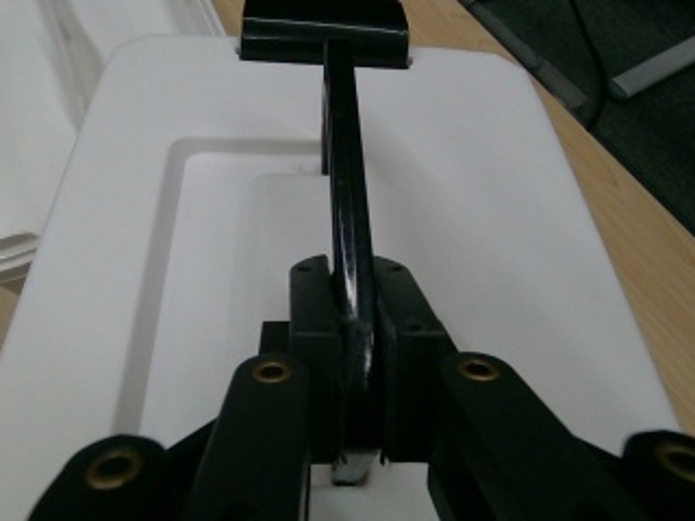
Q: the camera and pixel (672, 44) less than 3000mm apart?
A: yes
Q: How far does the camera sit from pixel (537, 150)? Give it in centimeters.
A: roughly 19.8cm
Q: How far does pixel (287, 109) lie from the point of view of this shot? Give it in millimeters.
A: roughly 188mm
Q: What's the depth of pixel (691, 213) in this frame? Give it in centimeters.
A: roughly 121.7cm
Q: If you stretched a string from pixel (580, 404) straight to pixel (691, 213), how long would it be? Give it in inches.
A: roughly 52.5in
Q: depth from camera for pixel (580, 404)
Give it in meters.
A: roughly 0.136m
